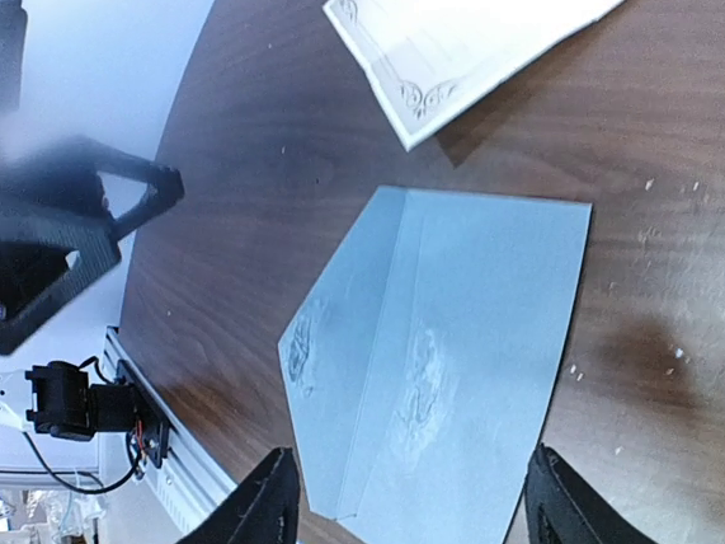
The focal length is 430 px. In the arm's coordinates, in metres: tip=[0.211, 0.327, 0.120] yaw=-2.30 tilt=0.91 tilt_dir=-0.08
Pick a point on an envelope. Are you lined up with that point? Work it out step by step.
Envelope: pixel (422, 345)
Where the gripper would land if it went straight down: (563, 413)
Gap right in the picture ≈ -0.075 m
Gap up in the picture ≈ 0.036 m
Picture right, in the arm's axes = (cos(yaw), sin(yaw)) = (cos(-2.30), sin(-2.30)) = (-0.666, -0.746)
Picture up, in the arm's axes = (-sin(yaw), cos(yaw)) = (0.746, -0.666)
Move = gap right × picture right + gap up × picture up = -0.075 × (-0.666, -0.746) + 0.036 × (0.746, -0.666) = (0.077, 0.032) m
Target = tip + move = (0.211, 0.327) + (0.077, 0.032) = (0.288, 0.359) m
Length of the move = √(0.077² + 0.032²) = 0.083 m
Lined up (within 0.02 m)? 0.083 ≥ 0.02, so no
